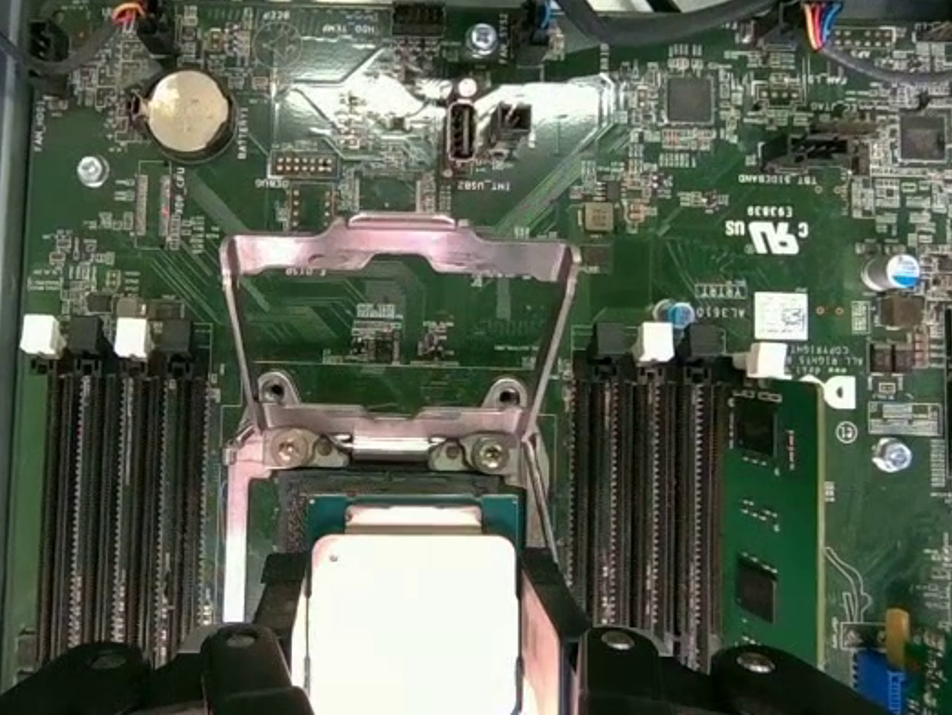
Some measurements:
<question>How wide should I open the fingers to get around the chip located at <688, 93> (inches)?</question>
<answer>~0.5 inches</answer>
